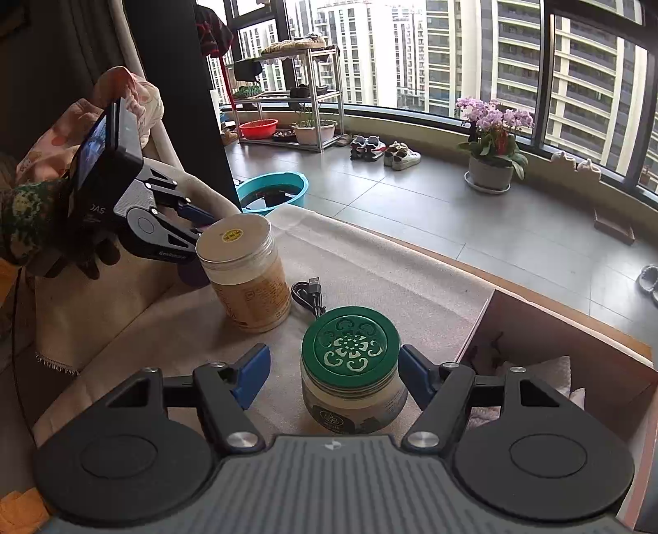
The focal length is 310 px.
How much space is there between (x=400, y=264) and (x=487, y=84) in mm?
1837

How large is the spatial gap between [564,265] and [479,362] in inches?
45.79

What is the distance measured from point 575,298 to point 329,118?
204.2cm

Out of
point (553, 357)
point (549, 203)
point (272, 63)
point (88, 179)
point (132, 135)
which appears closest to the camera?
point (88, 179)

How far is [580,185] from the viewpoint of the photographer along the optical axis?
51.75 inches

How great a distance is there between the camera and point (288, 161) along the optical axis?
2.034m

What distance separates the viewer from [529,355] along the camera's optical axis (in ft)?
0.772

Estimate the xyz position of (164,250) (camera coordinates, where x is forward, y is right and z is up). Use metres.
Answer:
(0.234, -0.147, 0.025)

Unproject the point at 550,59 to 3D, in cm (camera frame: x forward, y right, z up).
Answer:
(104.8, 120.5, 123.5)

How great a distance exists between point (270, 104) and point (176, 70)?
7.094 feet

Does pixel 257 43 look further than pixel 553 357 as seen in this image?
Yes

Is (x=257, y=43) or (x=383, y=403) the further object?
(x=257, y=43)

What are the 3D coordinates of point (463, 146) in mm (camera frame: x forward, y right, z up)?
(1481, 714, 741)

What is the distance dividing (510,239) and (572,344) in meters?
1.185

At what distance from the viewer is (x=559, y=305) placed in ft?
0.946

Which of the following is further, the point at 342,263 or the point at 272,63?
the point at 272,63

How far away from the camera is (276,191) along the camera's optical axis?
150.2cm

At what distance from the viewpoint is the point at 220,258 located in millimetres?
246

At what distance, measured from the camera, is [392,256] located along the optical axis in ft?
1.216

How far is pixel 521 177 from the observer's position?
129.2 centimetres

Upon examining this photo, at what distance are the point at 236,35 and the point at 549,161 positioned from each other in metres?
2.889

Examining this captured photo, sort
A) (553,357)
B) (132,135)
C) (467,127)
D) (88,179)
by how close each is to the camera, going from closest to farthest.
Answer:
(88,179) → (132,135) → (553,357) → (467,127)

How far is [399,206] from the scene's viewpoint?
145.6cm
